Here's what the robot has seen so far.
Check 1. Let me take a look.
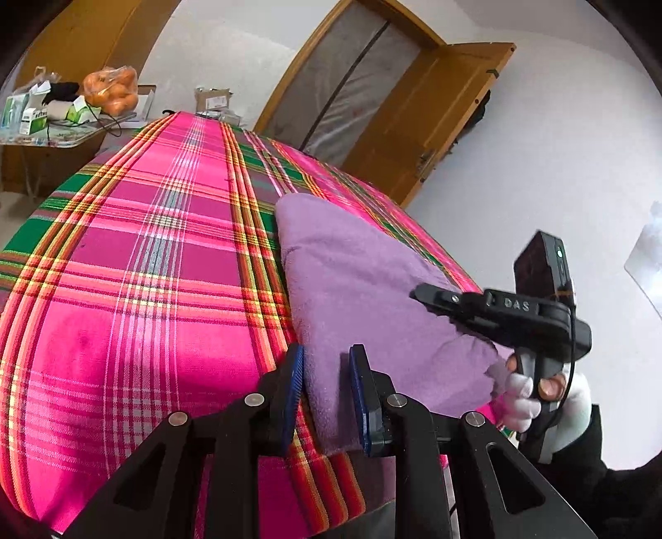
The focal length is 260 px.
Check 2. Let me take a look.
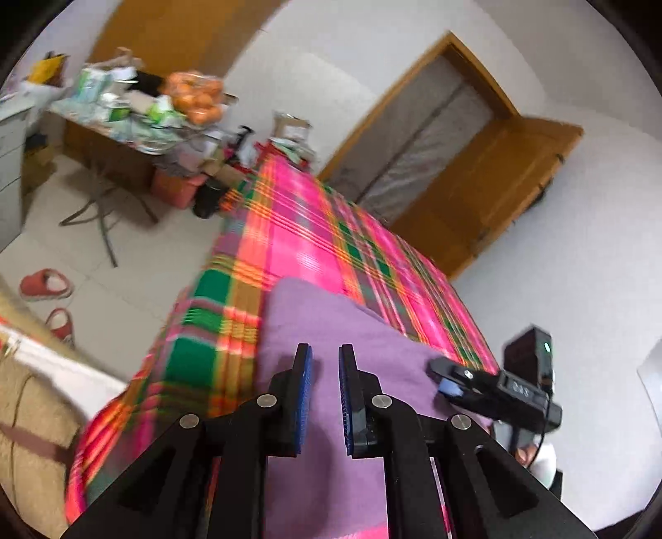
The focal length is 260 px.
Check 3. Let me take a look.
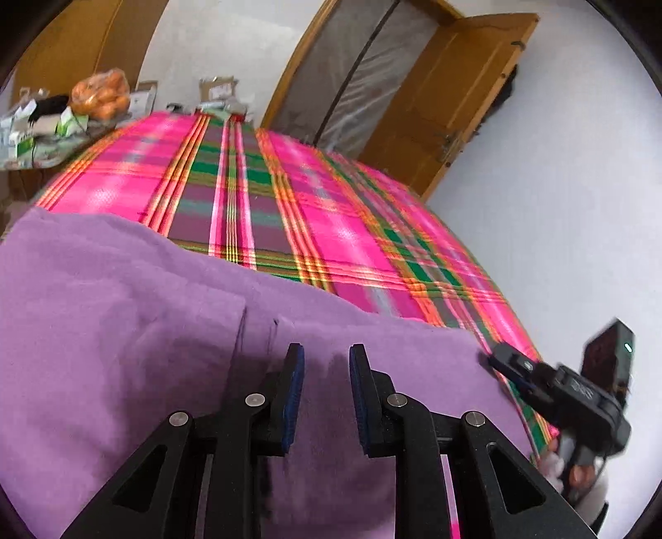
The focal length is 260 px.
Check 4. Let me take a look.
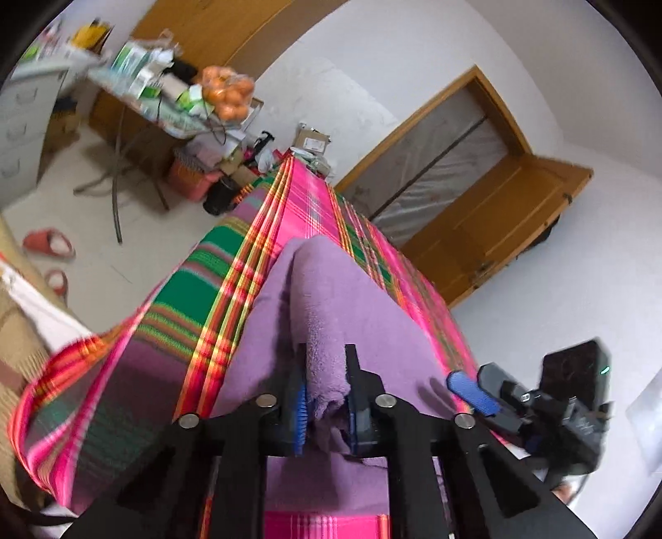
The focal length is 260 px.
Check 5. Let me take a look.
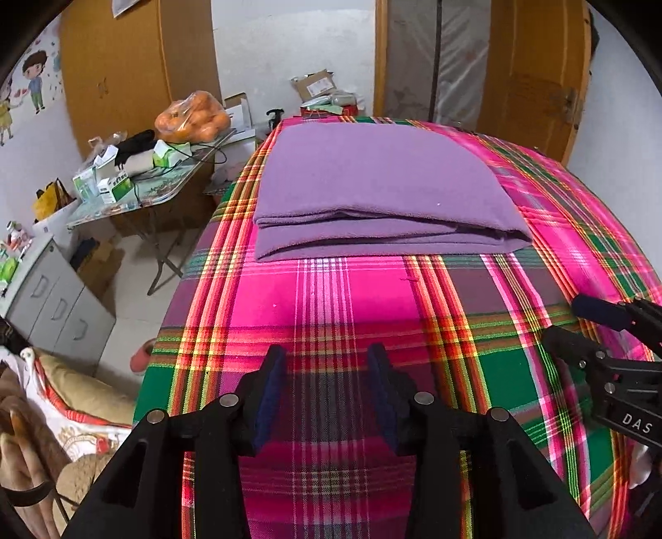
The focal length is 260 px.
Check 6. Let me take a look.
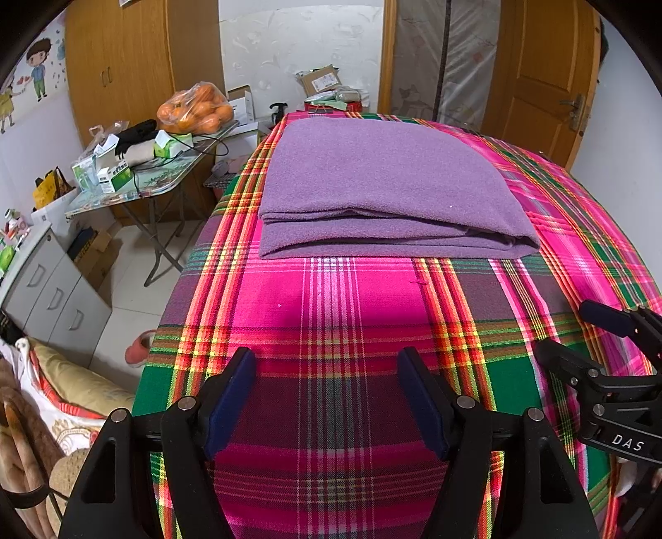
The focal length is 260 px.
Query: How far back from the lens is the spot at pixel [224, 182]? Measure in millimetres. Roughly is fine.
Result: 1190 millimetres
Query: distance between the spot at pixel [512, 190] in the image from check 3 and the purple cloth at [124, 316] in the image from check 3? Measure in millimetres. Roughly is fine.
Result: 1311 millimetres
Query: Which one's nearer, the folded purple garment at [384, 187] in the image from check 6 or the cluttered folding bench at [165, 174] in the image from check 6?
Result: the folded purple garment
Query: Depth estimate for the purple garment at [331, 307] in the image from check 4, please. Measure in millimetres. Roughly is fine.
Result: 143 millimetres
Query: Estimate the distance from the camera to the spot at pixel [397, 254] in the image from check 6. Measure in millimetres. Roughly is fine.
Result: 167 millimetres
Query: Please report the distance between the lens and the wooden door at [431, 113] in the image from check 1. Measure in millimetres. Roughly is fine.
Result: 1186 millimetres
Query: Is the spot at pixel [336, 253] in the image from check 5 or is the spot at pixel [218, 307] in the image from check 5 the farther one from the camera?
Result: the spot at pixel [336, 253] in the image from check 5
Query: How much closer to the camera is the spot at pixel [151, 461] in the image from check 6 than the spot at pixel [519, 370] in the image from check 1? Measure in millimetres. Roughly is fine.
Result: 79 millimetres
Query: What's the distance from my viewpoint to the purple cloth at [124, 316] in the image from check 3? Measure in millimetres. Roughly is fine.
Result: 94 millimetres
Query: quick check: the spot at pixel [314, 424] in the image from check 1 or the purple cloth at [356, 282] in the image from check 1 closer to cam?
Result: the spot at pixel [314, 424] in the image from check 1
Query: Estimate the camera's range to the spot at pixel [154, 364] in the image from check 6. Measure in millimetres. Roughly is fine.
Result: 115 millimetres
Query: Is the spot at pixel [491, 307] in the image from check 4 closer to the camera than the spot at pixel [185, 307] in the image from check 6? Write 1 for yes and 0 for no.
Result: 0
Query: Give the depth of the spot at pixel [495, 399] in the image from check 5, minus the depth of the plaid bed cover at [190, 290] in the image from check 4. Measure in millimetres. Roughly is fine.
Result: -40 millimetres
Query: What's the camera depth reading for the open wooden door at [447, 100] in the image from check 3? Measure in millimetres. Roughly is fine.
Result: 988 millimetres
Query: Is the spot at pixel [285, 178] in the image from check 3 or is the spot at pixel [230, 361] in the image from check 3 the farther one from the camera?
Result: the spot at pixel [285, 178] in the image from check 3
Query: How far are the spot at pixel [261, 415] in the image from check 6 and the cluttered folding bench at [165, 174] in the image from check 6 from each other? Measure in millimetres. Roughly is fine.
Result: 721 millimetres
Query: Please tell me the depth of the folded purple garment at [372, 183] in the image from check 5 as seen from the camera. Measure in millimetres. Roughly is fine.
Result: 169 millimetres
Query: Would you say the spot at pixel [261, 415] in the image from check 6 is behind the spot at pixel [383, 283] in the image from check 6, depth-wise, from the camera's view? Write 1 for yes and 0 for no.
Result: 0
